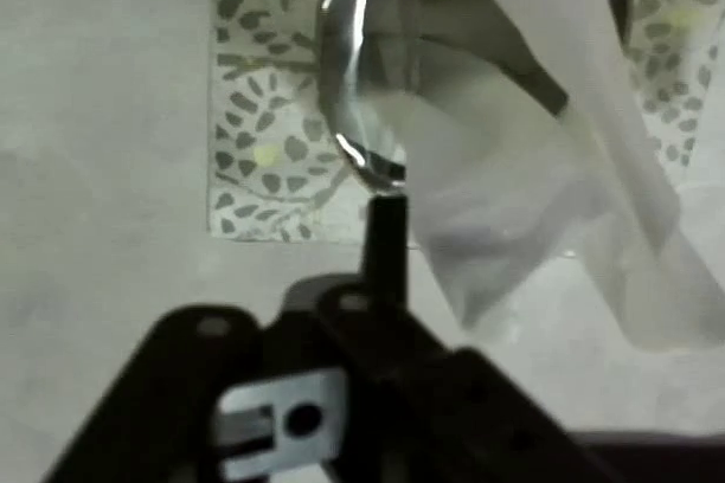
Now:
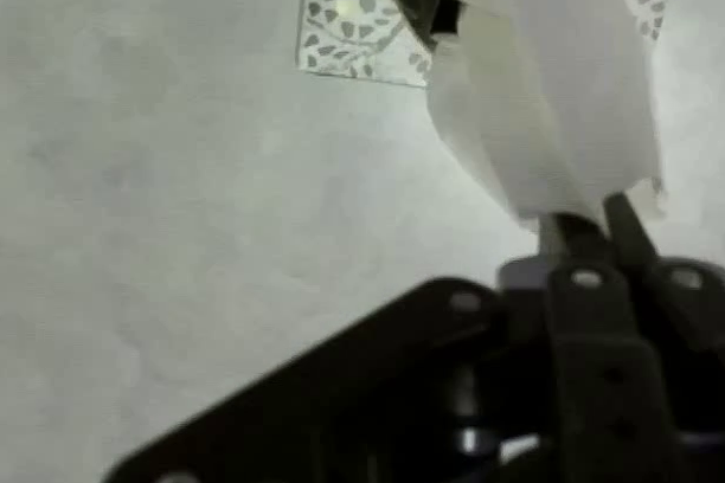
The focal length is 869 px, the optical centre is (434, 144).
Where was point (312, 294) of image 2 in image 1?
hidden
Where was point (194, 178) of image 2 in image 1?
[118, 308]
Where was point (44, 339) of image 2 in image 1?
out of view
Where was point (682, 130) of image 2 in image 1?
[698, 213]
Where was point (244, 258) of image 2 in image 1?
hidden
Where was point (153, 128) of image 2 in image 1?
[62, 255]
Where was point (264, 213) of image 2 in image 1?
hidden
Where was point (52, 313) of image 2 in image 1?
out of view
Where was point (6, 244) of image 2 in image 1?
out of view
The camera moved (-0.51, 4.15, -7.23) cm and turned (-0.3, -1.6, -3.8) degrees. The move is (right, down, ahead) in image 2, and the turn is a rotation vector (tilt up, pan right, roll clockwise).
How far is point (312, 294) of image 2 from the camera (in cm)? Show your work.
In image 1: hidden, so can't triangulate
Depth by eye ≈ 47.9 cm
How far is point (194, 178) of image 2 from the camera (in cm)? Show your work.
In image 1: (118, 308)
Lens distortion: small
With the camera's turn undone = (118, 308) rotated by (0.3, 1.6, 3.8) degrees = (136, 281)
Shift in y = 281 - 178 = 103 px
Pixels from centre = 281 - 144 = 137 px
Depth = (focal length · move down - pixels from centre · move ahead) / shift = (869 · 4.15 - 137 · (-7.23)) / 103 = (3606.35 - (-990.51)) / 103 = 4596.86 / 103 = 44.6 cm
